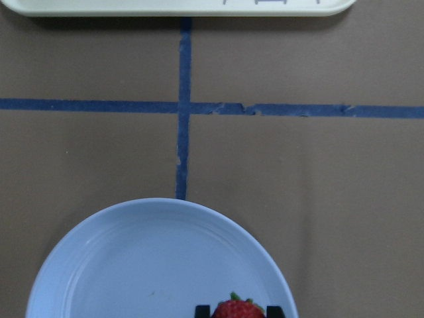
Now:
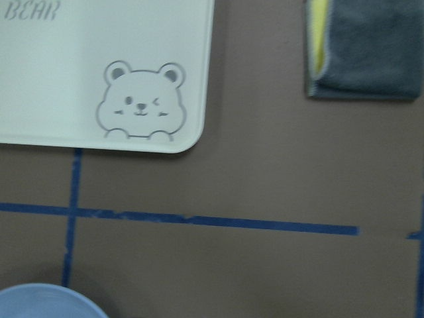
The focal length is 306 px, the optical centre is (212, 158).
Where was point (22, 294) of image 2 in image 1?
[127, 215]
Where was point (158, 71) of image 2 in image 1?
out of view
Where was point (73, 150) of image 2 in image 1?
[180, 24]
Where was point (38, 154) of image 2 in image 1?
[134, 33]
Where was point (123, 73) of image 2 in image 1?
out of view
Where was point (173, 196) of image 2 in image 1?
[326, 79]
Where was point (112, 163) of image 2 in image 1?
[236, 39]
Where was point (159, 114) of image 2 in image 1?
out of view
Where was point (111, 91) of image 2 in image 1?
out of view
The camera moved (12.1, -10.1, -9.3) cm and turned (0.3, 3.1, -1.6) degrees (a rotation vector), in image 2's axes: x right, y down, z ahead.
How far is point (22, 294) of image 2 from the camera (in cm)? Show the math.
In image 1: (127, 215)
Lens distortion: small
With the camera's turn undone = (127, 215) rotated by (-0.3, -3.1, 1.6) degrees = (107, 215)
Shift in x = 107 - 22 = 85 px
Pixels from centre = 107 - 212 = -105 px
Depth = (focal length * move right - pixels from centre * move ahead) / shift = (306 * 12.1 - (-105) * (-9.3)) / 85 = (3702.6 - 976.5) / 85 = 2726.1 / 85 = 32.1 cm
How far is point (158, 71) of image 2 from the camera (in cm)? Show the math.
In image 1: out of view, so can't triangulate
Depth ≈ 34.0 cm
